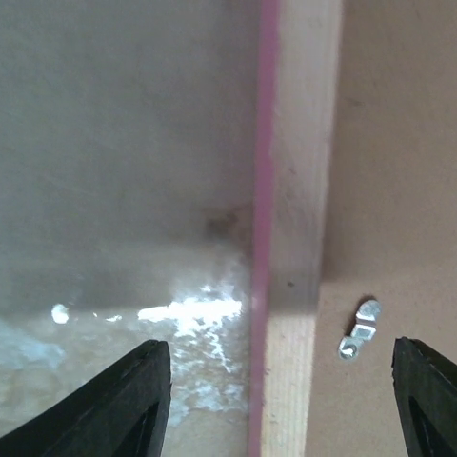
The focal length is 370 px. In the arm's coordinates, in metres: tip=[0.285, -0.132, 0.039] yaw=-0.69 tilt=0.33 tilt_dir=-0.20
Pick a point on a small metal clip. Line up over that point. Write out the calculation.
Small metal clip: at (364, 330)
Going straight down, the gripper lands at: (260, 315)
Error right in the image ~ 0.040 m
Error up in the image ~ -0.017 m
Image right, in the arm's axes = (cos(yaw), sin(yaw)) = (cos(-0.69), sin(-0.69)) = (0.771, -0.637)
Image up, in the arm's axes = (-sin(yaw), cos(yaw)) = (0.637, 0.771)
Move = error right * image right + error up * image up = 0.040 * (0.771, -0.637) + (-0.017) * (0.637, 0.771) = (0.020, -0.039) m
Target = tip + move = (0.285, -0.132) + (0.020, -0.039) = (0.305, -0.171) m
Length of the move = sqrt(0.020**2 + (-0.039)**2) = 0.044 m
Already lined up (within 0.02 m)? 0.044 >= 0.02, so no
